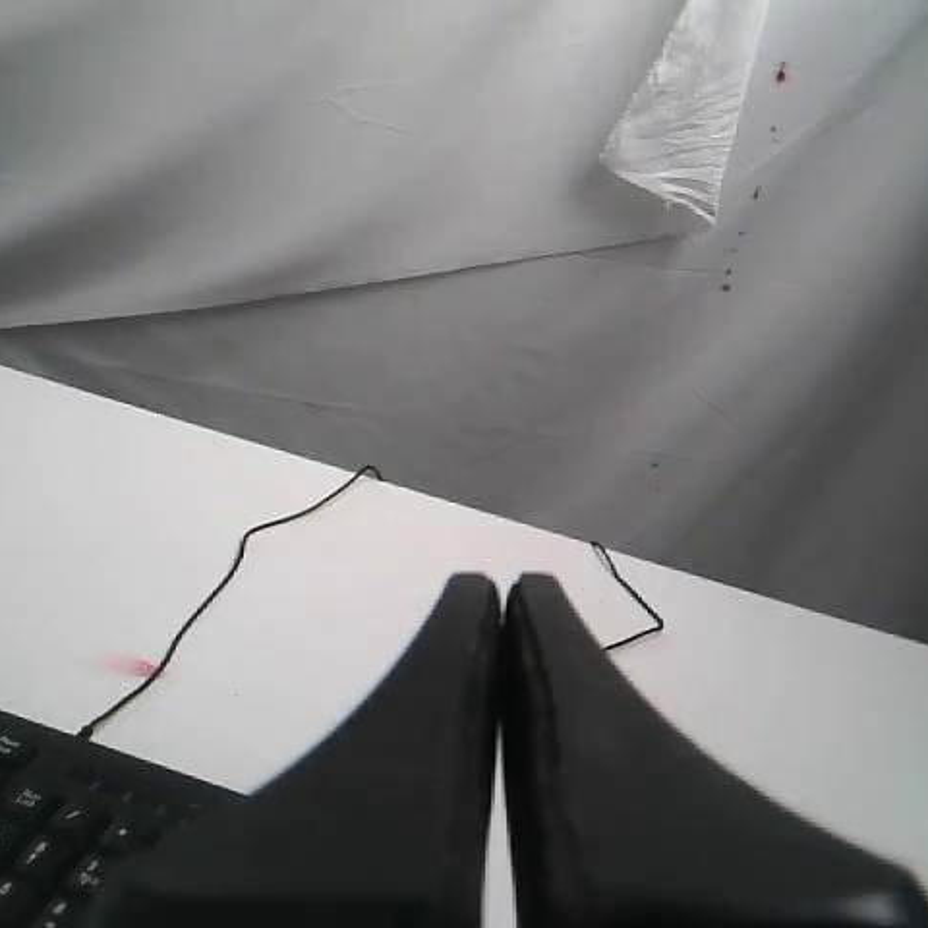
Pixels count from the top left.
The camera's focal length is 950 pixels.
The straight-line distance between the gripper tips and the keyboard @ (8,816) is 29.4 cm.
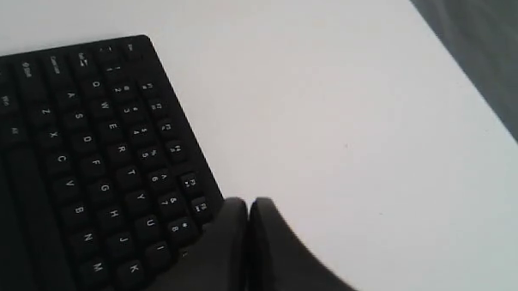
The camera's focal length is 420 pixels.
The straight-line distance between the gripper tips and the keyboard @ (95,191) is 18.3 cm.
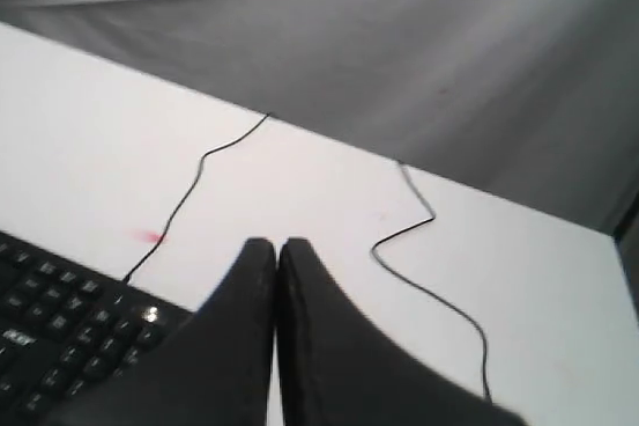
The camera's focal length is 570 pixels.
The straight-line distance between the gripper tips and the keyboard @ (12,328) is 35.3 cm.
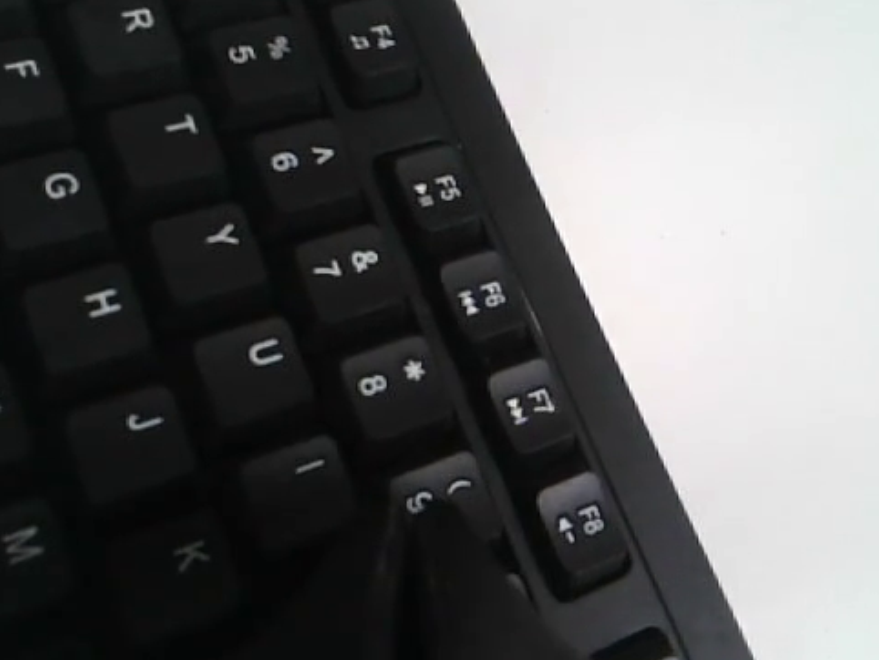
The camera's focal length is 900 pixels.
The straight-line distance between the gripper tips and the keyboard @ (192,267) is 5.8 cm.
